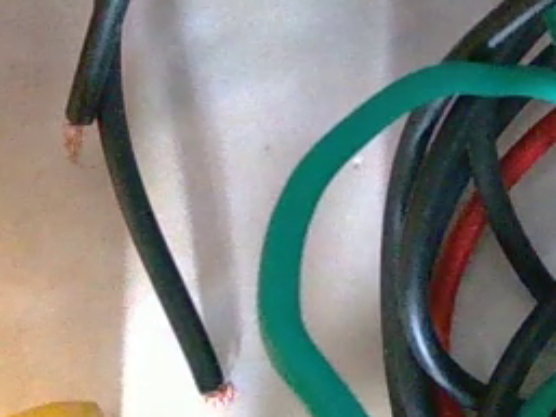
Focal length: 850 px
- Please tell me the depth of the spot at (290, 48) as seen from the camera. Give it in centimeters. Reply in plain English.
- That's 10.5 centimeters.
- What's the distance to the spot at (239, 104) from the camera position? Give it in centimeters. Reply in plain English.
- Depth: 10.5 centimeters.
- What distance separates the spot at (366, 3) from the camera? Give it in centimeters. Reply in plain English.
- The camera is 10.6 centimeters from the spot at (366, 3).
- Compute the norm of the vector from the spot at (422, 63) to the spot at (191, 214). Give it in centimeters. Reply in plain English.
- 3.4 centimeters
